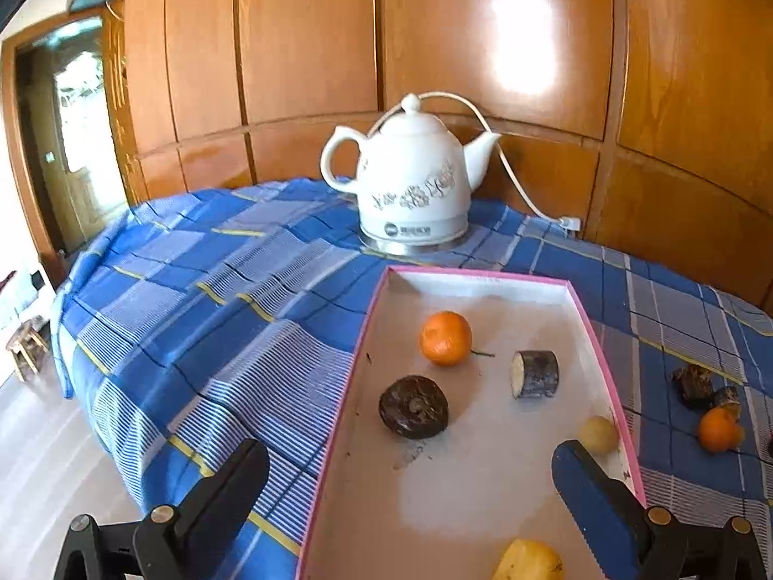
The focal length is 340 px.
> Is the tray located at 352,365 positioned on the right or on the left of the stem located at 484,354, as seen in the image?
Left
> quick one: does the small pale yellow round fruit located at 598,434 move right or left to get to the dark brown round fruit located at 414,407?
Left
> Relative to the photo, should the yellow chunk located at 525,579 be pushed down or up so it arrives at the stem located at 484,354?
Up
